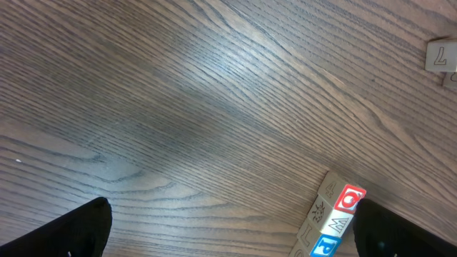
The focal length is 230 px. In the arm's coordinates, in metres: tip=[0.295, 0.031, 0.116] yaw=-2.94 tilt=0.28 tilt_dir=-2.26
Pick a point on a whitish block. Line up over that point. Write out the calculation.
Whitish block: pixel (441, 48)
Where the gripper would land: (198, 128)
Offset right in the picture ≈ 0.241 m
Offset up in the picture ≈ 0.073 m
Picture right, in the arm's axes = (cos(yaw), sin(yaw)) = (cos(-2.94), sin(-2.94)) = (-0.980, -0.200)
Picture up, in the arm's axes = (-sin(yaw), cos(yaw)) = (0.200, -0.980)
Move = offset right × picture right + offset up × picture up = 0.241 × (-0.980, -0.200) + 0.073 × (0.200, -0.980) = (-0.222, -0.120) m
Goal = tip + move = (0.295, 0.031) + (-0.222, -0.120) = (0.073, -0.089) m
Length of the move = √((-0.222)² + (-0.120)²) = 0.252 m
Lined up to begin with (within 0.02 m)? 0.252 ≥ 0.02, so no
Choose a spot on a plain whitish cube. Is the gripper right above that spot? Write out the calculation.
Plain whitish cube: pixel (330, 220)
Where the gripper would land: (198, 128)
Offset right in the picture ≈ 0.133 m
Offset up in the picture ≈ -0.100 m
Picture right, in the arm's axes = (cos(yaw), sin(yaw)) = (cos(-2.94), sin(-2.94)) = (-0.980, -0.200)
Picture up, in the arm's axes = (-sin(yaw), cos(yaw)) = (0.200, -0.980)
Move = offset right × picture right + offset up × picture up = 0.133 × (-0.980, -0.200) + (-0.100) × (0.200, -0.980) = (-0.150, 0.071) m
Goal = tip + move = (0.295, 0.031) + (-0.150, 0.071) = (0.145, 0.102) m
Length of the move = √((-0.150)² + 0.071²) = 0.166 m
Lined up (within 0.02 m)? 0.166 ≥ 0.02, so no
